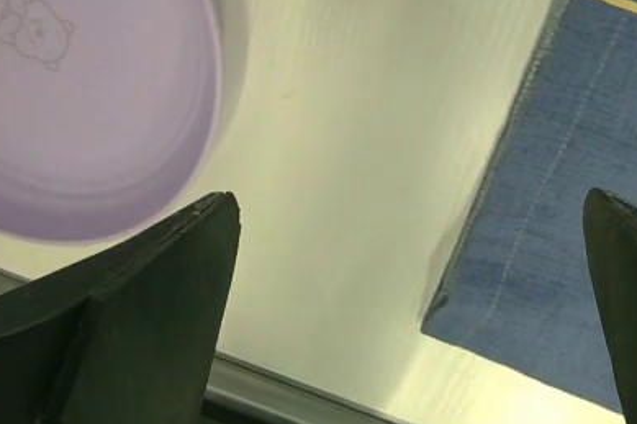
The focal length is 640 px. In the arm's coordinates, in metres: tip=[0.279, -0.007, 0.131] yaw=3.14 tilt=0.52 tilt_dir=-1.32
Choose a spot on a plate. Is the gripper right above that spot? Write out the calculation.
Plate: at (48, 38)
Where the gripper would land: (454, 70)
Offset right in the picture ≈ -0.180 m
Offset up in the picture ≈ 0.009 m
Picture right, in the arm's axes = (cos(yaw), sin(yaw)) = (cos(3.14), sin(3.14)) = (-1.000, 0.002)
Picture up, in the arm's axes = (-sin(yaw), cos(yaw)) = (-0.002, -1.000)
Move = offset right · picture right + offset up · picture up = -0.180 · (-1.000, 0.002) + 0.009 · (-0.002, -1.000) = (0.180, -0.009) m
New position = tip + move = (0.279, -0.007) + (0.180, -0.009) = (0.459, -0.016) m
Distance to move = √(0.180² + (-0.009)²) = 0.180 m
Lined up (within 0.02 m)? 0.180 ≥ 0.02, so no
